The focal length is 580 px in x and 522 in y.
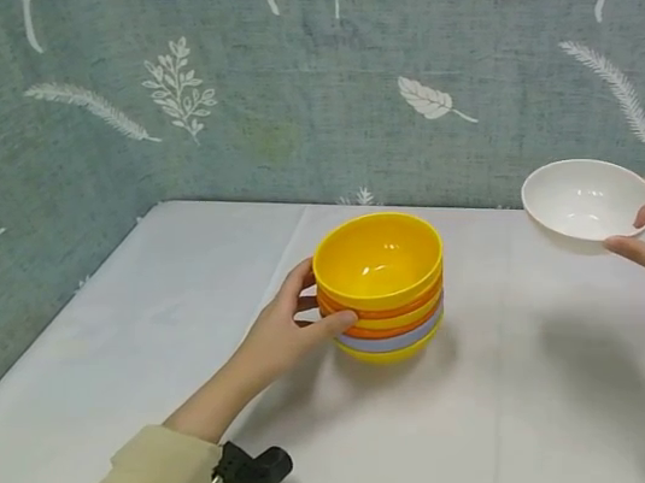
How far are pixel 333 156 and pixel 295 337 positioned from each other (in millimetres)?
351

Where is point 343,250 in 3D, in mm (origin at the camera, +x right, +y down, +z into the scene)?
(20, 9, 540)

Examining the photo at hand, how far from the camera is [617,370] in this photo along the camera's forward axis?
528 mm

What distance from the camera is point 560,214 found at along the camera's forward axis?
0.464 meters

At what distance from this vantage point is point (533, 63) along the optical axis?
612mm

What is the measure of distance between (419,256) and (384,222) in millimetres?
48

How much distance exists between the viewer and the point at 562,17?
57.4 cm

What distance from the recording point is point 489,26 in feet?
1.985

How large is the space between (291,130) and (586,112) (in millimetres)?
371

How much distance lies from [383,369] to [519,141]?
0.340 m

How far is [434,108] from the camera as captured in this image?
2.273 feet

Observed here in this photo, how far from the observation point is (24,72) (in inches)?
24.79

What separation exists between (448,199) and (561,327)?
0.856 ft

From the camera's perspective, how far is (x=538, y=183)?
0.472m

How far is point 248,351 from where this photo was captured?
49.6 centimetres

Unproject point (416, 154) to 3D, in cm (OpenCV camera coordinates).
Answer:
(11.8, -12.3, 74.0)

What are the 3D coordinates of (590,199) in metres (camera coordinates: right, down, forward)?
(0.232, -0.038, 0.475)
